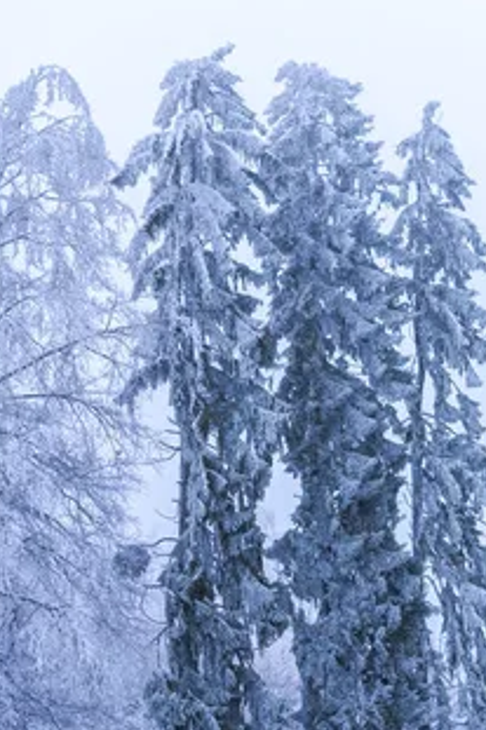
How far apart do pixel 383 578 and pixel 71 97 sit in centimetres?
1064

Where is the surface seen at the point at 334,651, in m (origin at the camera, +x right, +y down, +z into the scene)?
(1.73, 5.41, 19.88)

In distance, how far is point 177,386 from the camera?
1883 centimetres

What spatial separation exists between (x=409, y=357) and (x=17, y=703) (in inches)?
425

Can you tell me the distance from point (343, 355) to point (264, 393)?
11.0 feet

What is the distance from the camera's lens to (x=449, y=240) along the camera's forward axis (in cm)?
2300

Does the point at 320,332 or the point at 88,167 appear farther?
the point at 320,332

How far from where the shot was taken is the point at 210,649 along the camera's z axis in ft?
58.5

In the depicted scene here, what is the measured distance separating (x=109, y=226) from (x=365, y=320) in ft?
19.7

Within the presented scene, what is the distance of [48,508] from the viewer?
16.6m

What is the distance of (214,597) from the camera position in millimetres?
18494

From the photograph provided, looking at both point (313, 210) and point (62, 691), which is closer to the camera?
point (62, 691)

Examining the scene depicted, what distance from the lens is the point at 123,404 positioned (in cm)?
1774

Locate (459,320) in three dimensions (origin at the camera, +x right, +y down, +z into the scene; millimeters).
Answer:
(4771, -991, 23123)

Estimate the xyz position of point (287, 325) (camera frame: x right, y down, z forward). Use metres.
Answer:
(0.92, -0.83, 21.55)

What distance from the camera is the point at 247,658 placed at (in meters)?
18.1

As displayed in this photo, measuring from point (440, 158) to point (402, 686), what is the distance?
11407mm

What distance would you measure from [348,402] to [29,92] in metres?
8.47

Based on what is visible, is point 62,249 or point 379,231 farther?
point 379,231

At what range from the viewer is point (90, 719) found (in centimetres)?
1727

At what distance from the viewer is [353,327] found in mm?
20953
